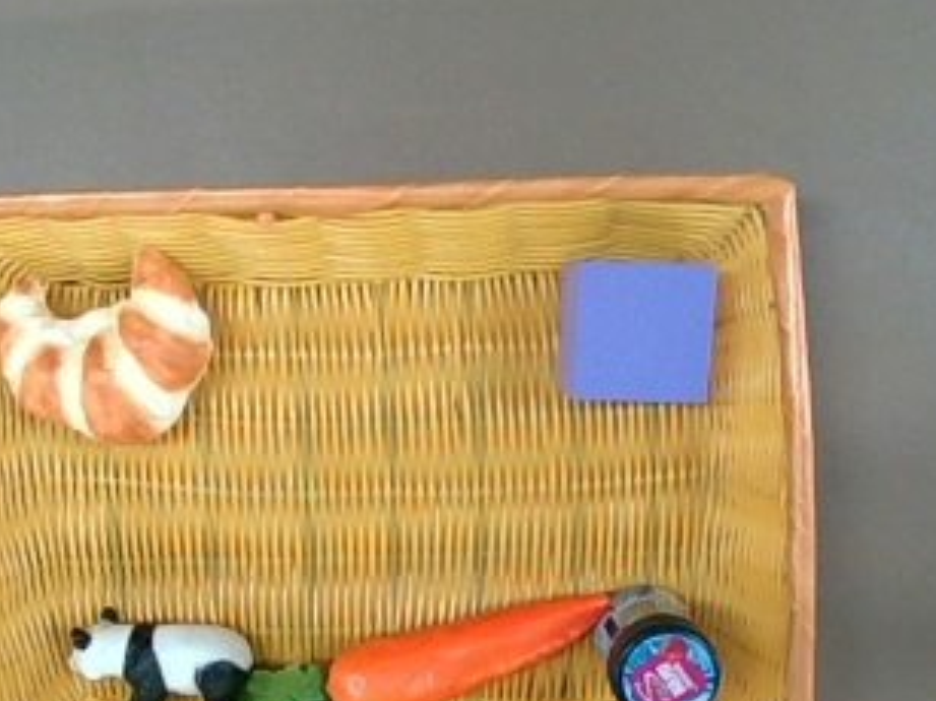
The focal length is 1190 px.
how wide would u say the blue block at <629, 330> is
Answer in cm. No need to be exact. 7
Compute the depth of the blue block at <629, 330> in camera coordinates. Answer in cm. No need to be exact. 51
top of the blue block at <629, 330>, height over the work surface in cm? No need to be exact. 7
